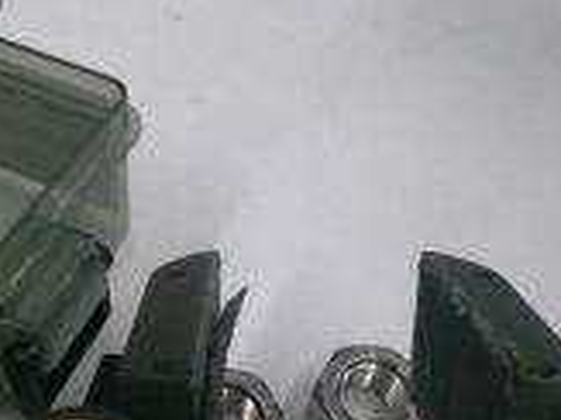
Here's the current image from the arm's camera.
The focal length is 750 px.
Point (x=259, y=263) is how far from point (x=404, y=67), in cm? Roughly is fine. It's about 9 centimeters.
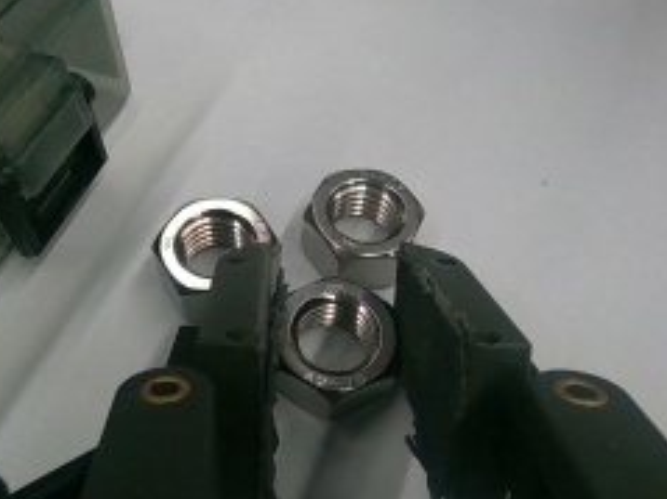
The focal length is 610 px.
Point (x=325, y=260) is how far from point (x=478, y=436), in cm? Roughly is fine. It's about 5 centimeters.
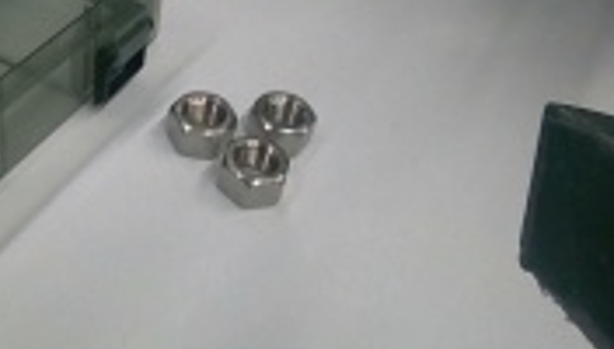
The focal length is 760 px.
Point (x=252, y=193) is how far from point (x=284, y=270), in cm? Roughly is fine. It's about 3 centimeters.
